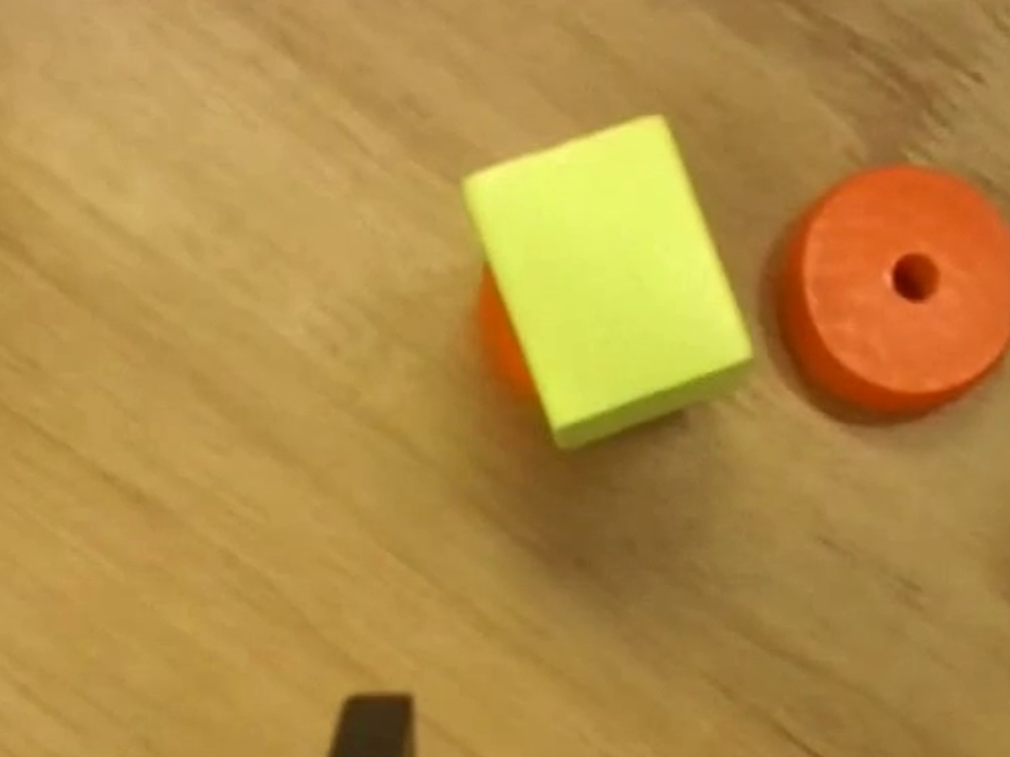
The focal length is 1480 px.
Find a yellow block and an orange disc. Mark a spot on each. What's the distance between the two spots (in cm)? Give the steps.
Yellow block: pixel (581, 211), depth ≈ 18.7 cm
Orange disc: pixel (897, 288), depth ≈ 23.1 cm
Difference across the image ≈ 5.1 cm
Depth difference = 23.1 - 18.7 = 4.4 cm
Distance = √(difference across the image² + depth difference²) = √(5.1² + 4.4²) = 6.7 cm
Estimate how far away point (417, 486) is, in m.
0.222
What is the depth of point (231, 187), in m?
0.222
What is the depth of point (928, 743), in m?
0.229
